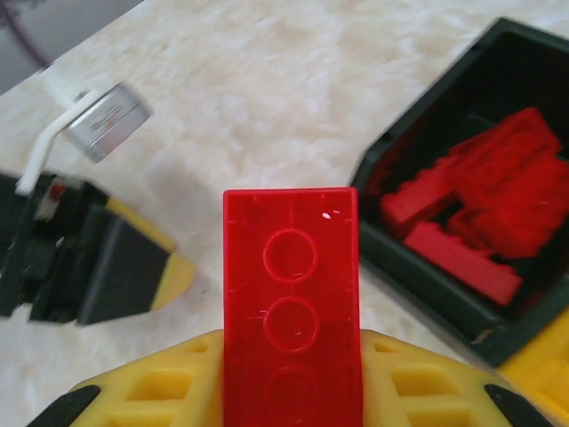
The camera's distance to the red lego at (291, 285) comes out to 80 millimetres.
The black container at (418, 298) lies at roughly 200 millimetres from the camera.
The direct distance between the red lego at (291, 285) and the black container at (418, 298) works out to 145 millimetres.
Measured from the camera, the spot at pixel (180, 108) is 355 millimetres away.
